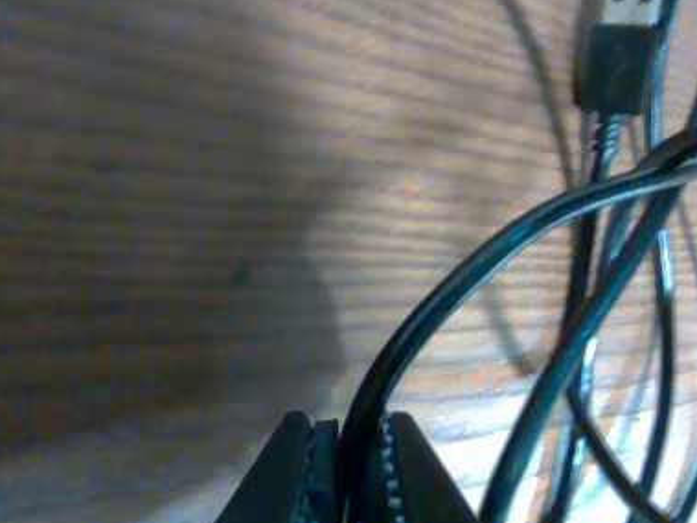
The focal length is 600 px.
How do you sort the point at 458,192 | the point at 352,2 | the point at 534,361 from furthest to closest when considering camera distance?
the point at 534,361 > the point at 458,192 > the point at 352,2

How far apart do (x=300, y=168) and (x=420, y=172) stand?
0.029 m

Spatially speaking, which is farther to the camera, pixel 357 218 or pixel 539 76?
pixel 539 76

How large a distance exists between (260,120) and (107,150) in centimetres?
2.5

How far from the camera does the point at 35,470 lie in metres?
0.083

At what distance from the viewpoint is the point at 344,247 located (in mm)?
112

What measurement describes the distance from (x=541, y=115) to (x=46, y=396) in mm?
120

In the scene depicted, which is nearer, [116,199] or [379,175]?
[116,199]

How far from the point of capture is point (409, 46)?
0.380ft

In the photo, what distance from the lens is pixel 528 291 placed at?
5.80 inches

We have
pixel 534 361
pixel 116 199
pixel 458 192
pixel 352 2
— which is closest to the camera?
pixel 116 199

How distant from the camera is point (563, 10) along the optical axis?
14.5cm

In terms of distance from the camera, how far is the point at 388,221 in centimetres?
11.8

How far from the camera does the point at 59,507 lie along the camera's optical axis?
0.086m

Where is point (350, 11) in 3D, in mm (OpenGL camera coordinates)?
(0, 45, -107)

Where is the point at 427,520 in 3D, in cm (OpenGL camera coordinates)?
(0.8, -2.6, -6.2)

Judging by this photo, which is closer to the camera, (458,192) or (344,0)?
(344,0)

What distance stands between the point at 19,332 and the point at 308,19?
0.220 feet

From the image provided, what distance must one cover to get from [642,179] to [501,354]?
5.2 centimetres

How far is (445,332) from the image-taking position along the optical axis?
0.131 m

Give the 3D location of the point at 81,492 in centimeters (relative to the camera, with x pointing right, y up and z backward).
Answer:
(-3.9, -3.3, -8.8)

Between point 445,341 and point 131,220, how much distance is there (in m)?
0.073

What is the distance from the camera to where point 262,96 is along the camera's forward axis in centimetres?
9.8
